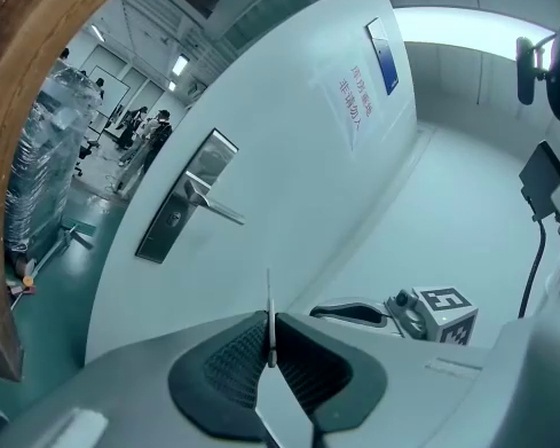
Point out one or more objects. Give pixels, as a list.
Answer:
- key [271, 330]

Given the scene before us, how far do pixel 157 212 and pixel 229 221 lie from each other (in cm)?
17.1

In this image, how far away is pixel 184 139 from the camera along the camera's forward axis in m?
0.278

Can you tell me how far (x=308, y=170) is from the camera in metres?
0.483

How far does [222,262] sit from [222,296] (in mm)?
153

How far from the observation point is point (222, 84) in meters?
0.264

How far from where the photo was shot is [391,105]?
553mm

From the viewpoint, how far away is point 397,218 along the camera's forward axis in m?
0.763

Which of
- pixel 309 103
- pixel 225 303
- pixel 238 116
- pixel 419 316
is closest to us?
pixel 419 316

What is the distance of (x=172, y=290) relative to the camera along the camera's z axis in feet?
1.358

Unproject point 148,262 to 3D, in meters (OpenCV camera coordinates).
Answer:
(-0.313, 0.091, 0.342)

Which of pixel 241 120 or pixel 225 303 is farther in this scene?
pixel 225 303

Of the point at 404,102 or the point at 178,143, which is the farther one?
the point at 404,102

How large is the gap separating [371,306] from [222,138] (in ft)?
1.249

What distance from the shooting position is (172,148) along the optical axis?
0.273 meters

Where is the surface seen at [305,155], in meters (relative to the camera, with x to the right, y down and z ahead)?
(0.069, -0.186, 0.451)

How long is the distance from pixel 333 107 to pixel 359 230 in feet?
1.976

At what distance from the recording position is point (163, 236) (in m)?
0.333
